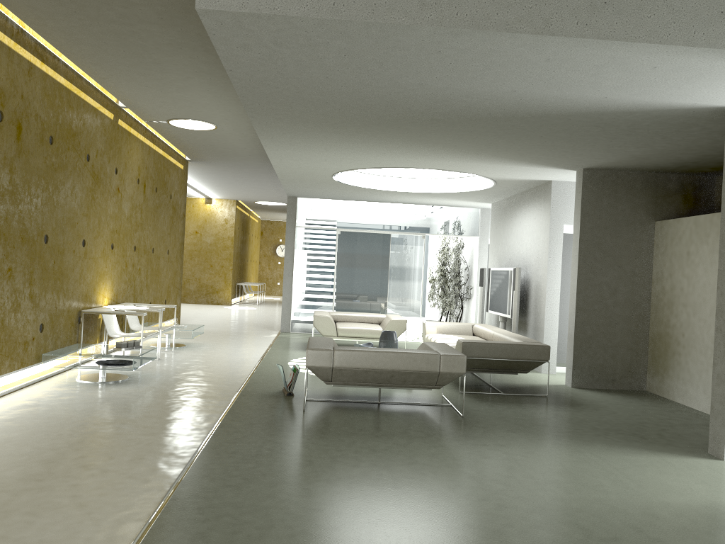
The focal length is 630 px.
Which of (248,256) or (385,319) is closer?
(385,319)

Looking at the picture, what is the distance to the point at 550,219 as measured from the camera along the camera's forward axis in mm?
8758

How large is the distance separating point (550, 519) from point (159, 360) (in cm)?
600

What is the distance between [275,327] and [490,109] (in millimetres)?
8960

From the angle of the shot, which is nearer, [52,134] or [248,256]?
[52,134]

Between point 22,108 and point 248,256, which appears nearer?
point 22,108

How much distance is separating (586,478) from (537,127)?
3136mm

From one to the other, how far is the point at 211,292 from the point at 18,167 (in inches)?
548

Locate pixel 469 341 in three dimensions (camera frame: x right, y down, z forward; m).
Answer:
(1.20, 0.77, 7.04)

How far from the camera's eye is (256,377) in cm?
725

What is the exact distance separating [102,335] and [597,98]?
652 centimetres

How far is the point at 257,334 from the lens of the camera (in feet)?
38.6

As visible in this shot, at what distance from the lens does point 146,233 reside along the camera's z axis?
32.4 ft

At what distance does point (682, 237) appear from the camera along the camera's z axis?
23.5 feet

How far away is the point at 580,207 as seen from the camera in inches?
305

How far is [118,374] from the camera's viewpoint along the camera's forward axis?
22.9ft

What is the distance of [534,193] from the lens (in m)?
9.49

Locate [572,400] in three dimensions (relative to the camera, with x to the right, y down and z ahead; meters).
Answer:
(2.30, 1.41, 6.89)

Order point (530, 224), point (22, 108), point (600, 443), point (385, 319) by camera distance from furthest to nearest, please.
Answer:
point (385, 319) > point (530, 224) > point (22, 108) > point (600, 443)

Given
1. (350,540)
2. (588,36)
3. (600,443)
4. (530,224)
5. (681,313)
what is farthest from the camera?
(530,224)

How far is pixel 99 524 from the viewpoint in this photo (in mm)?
3054

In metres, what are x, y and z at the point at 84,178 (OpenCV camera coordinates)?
(-3.21, -1.09, 7.26)

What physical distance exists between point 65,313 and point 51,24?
9.98 ft
